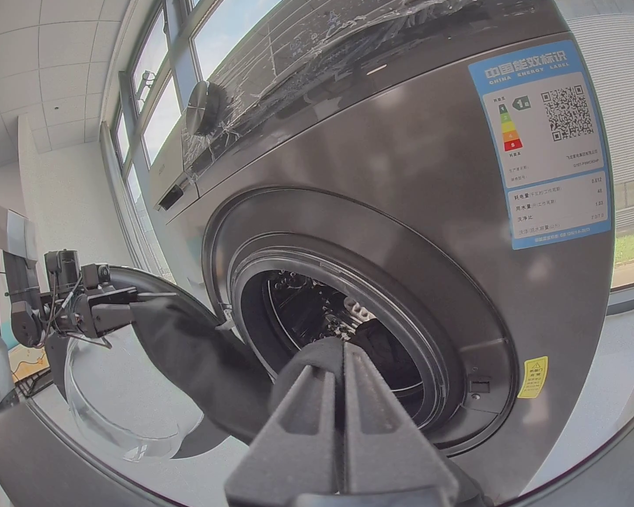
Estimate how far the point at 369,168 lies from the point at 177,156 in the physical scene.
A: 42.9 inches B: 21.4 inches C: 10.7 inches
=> C
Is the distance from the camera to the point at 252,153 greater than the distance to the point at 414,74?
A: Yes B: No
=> A
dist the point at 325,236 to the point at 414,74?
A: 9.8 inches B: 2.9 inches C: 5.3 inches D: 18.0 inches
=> C
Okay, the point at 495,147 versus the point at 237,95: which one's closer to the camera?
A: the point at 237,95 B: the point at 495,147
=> B
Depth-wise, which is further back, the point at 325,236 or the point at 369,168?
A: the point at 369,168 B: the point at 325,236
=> B
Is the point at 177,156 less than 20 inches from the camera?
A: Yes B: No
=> A
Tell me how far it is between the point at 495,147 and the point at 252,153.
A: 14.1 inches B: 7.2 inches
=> B
